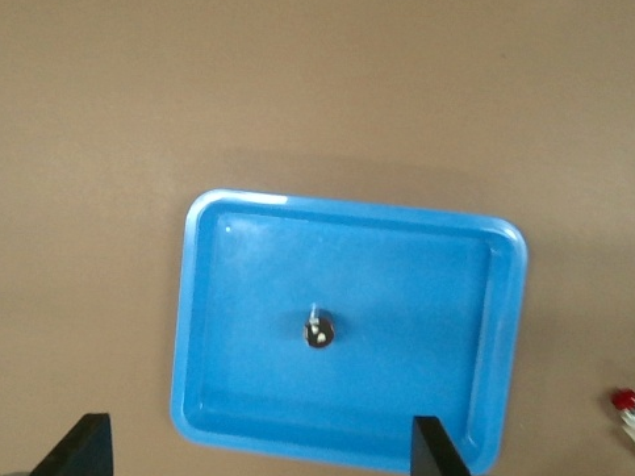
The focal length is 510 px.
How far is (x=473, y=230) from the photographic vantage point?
0.502m

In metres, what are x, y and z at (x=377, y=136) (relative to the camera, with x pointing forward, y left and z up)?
(0.525, -0.061, 0.103)

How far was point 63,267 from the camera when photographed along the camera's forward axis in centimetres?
53.9

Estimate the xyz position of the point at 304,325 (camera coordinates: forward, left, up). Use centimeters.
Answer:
(50.0, 1.3, -8.6)

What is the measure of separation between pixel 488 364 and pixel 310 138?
11.50 inches

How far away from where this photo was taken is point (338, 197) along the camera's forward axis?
0.529 meters

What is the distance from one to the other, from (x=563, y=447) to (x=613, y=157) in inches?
11.93

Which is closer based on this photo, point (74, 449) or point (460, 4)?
point (74, 449)

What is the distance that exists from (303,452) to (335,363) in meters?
0.096

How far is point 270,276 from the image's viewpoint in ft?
1.752

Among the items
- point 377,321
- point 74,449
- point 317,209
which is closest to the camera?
point 74,449

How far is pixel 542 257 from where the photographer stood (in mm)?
527

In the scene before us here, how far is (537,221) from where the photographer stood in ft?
1.725

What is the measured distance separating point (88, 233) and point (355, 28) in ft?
1.154

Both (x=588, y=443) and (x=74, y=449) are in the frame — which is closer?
(x=74, y=449)

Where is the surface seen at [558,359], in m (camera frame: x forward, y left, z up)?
(0.533, -0.248, -0.126)

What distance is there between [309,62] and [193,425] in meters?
0.393

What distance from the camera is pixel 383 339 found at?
1.755 ft

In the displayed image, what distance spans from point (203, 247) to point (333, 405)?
0.710 feet

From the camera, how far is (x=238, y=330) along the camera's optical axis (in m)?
0.538

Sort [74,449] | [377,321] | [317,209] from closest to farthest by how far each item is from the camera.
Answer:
[74,449], [317,209], [377,321]

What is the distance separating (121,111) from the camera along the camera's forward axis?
52.9 cm
